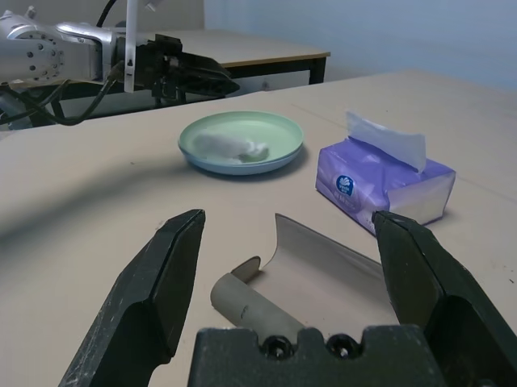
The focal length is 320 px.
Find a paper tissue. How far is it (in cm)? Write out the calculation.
Pixel: (380, 169)
Edge pixels: (318, 159), (447, 199)
Size in pixels = sqrt((447 - 318)^2 + (199 - 159)^2) = 135 px
Real size ≈ 14.7 cm
Distance from the camera = focal length * real size / size in pixels = 320 * 14.7 / 135 = 34.8 cm
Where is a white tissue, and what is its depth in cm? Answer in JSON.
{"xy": [406, 147], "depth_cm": 31.0}
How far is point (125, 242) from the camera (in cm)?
31.6
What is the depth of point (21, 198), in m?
0.375
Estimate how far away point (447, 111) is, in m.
0.710
